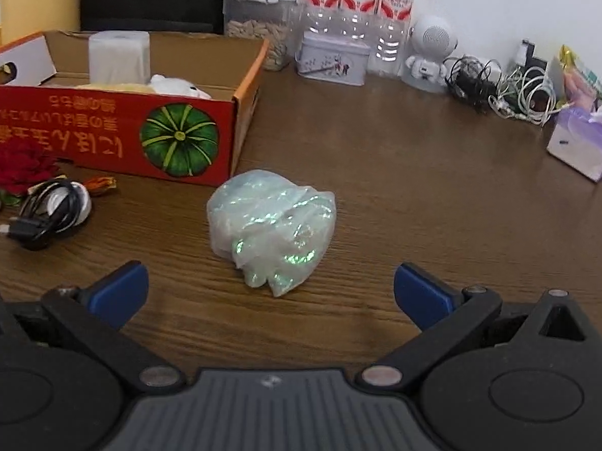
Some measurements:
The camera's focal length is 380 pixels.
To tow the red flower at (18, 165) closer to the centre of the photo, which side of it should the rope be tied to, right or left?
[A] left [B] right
B
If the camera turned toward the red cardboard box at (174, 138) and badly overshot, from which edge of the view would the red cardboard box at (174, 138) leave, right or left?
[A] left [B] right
B
